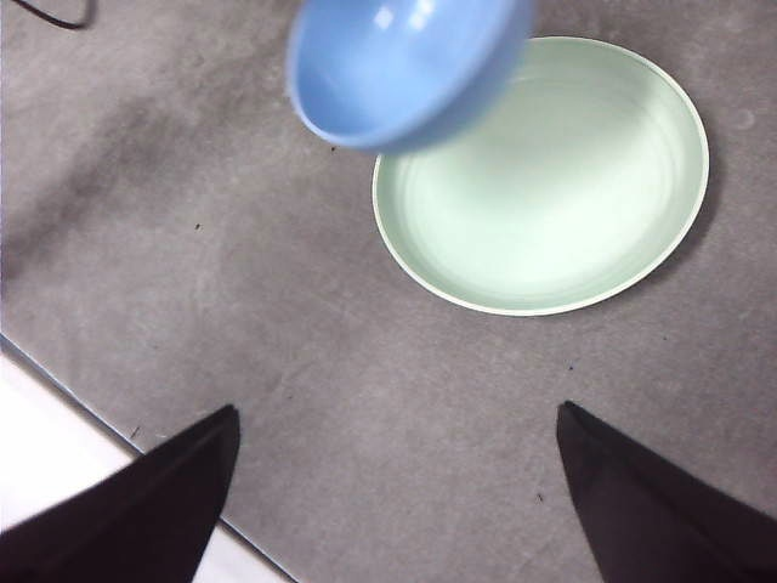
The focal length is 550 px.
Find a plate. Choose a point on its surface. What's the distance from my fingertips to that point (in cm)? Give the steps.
Where the fingertips would meet: at (402, 421), depth ~ 12.3 cm
Plate: at (551, 205), depth ~ 34.4 cm
Ahead = object depth - fingertip depth = 34.4 - 12.3 = 22.1 cm
Right of the fingertips ~ 9.5 cm
Down from the fingertips ~ -8.2 cm
Straight-line distance = sqrt(ahead**2 + right**2 + down**2) = sqrt(22.1**2 + 9.5**2 + (-8.2)**2) = 25.4 cm
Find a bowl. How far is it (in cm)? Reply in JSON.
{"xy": [390, 75], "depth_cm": 34.0}
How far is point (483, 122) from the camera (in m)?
0.383
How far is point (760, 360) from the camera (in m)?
0.282
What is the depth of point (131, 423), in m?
0.375
